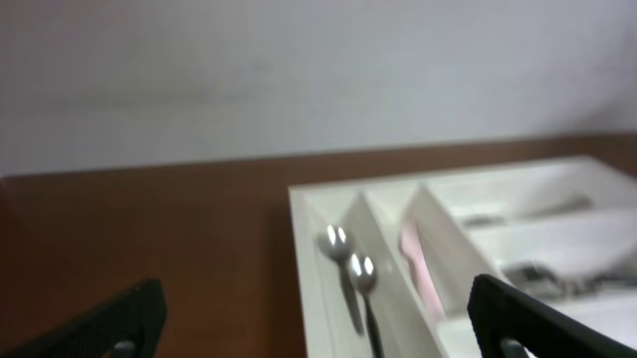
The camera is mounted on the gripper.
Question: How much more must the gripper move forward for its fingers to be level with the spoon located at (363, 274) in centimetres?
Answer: 18.0 centimeters

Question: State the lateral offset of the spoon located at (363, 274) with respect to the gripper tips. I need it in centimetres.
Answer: right by 4.5 centimeters

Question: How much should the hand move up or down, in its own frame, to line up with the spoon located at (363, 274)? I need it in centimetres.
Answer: down by 15.8 centimeters

